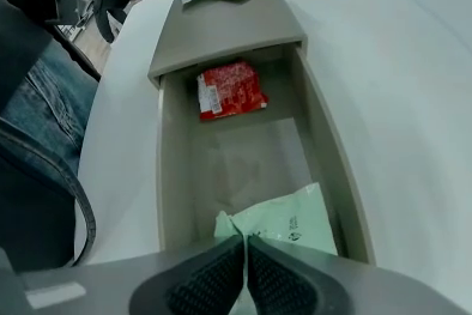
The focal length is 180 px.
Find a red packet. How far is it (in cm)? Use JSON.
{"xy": [231, 91], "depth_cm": 15.4}
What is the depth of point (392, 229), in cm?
11.0
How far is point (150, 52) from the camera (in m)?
0.25
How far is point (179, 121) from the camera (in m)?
0.14
